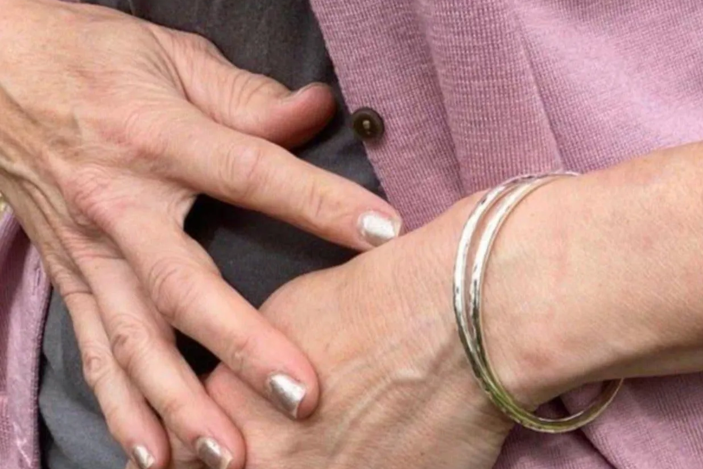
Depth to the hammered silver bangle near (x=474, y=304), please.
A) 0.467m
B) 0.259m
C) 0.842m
A)
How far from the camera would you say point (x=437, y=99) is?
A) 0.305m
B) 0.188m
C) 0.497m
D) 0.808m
C)
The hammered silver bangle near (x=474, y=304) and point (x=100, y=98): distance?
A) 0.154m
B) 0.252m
A)
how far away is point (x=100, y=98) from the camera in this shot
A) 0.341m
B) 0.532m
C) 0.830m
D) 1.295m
B)
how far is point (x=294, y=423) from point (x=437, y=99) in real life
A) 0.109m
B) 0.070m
A)
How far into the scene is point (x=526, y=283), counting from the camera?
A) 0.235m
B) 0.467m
B)
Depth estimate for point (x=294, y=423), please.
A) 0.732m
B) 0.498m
B)
